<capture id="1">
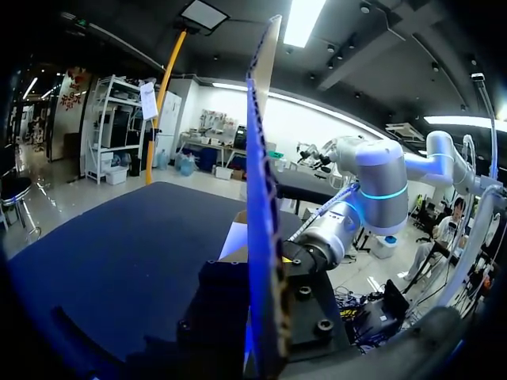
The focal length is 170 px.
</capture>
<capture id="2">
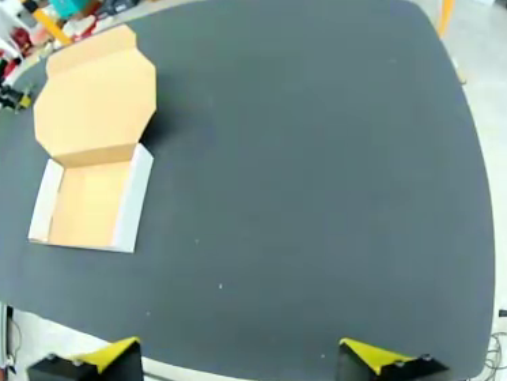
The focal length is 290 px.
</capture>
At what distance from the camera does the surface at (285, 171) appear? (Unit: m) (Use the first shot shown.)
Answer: about 2.02 metres
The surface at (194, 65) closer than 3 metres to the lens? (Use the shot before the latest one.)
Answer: no
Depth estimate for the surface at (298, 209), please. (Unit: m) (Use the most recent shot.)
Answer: about 0.33 metres
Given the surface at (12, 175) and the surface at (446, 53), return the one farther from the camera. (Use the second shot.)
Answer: the surface at (12, 175)
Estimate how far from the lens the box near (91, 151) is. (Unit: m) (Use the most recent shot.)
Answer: about 0.38 metres
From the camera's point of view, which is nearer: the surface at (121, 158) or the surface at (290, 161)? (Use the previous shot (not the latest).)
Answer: the surface at (121, 158)
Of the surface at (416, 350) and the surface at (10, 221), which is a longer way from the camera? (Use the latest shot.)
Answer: the surface at (10, 221)
